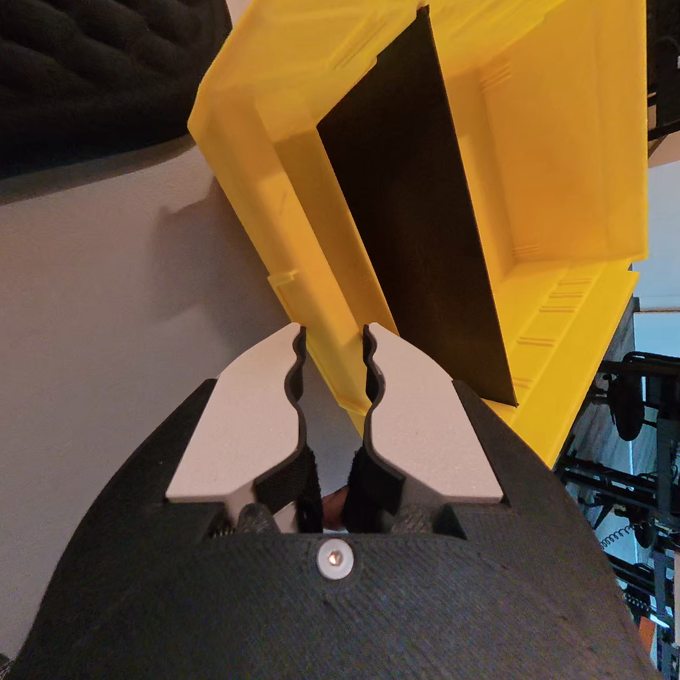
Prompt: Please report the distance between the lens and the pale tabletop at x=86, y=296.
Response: About 118 millimetres

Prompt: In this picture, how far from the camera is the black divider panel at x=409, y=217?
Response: About 160 millimetres

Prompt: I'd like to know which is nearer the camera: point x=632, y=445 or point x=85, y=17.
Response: Point x=85, y=17

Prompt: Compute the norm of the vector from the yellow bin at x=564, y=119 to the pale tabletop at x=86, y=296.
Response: About 327 millimetres

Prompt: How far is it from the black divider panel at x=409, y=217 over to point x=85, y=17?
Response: About 138 millimetres

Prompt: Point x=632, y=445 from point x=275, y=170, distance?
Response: About 5748 millimetres

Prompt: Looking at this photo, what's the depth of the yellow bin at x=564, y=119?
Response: About 238 millimetres

